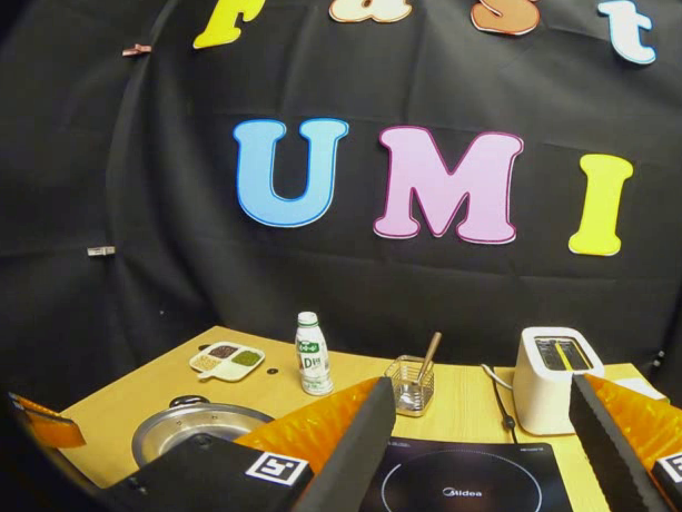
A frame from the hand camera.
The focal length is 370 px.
Of the point at <413, 74> and the point at <287, 465>, the camera is closer to the point at <287, 465>.
Comparing the point at <658, 29> with the point at <476, 449>, the nearer to the camera is the point at <476, 449>.
Judging by eye, the point at <391, 242> is 38.4 inches from the camera.
The distance between the camera and the point at <567, 175> comes out to 31.9 inches.
Judging by eye, the point at <583, 294> is 33.8 inches from the camera.
